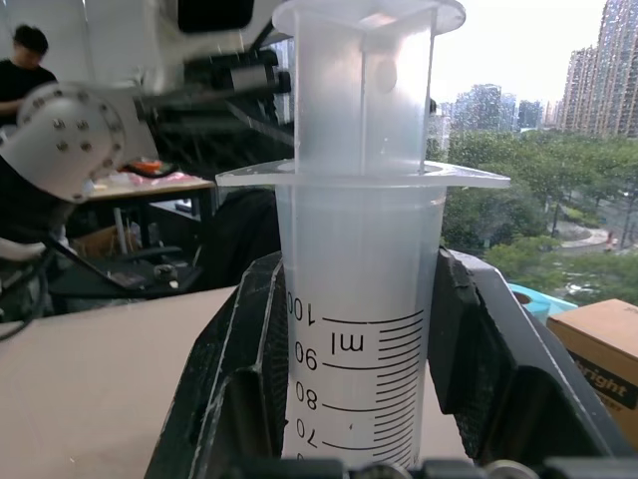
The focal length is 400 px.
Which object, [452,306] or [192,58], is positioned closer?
[452,306]

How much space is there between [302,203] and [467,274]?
35 mm

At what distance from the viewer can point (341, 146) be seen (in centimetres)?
7.2

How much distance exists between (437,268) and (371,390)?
0.095 feet

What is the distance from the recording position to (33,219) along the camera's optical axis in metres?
0.230

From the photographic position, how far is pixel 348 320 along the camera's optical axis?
0.077 m

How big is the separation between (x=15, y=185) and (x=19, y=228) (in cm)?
2.6

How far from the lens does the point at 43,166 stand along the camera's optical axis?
21.8 centimetres

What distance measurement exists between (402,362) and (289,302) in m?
0.027

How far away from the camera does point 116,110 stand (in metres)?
0.220

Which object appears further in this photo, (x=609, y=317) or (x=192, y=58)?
(x=609, y=317)

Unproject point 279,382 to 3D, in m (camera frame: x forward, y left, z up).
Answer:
(0.074, 0.007, -0.027)

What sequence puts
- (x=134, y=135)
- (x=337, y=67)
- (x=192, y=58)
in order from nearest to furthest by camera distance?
(x=337, y=67)
(x=192, y=58)
(x=134, y=135)

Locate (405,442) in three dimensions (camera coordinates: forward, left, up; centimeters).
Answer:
(9.1, -2.1, -4.8)

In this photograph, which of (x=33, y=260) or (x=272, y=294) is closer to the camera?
(x=272, y=294)

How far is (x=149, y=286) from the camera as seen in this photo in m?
0.829

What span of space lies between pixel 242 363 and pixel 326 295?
0.023m

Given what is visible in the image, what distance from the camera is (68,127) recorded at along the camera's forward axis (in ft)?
0.705

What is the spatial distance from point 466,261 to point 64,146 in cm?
22.5

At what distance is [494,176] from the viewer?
0.079m

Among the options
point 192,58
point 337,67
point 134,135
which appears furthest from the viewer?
point 134,135

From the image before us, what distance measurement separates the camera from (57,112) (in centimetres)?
21.2

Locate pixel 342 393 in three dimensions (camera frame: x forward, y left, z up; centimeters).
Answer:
(8.3, -0.6, -3.3)
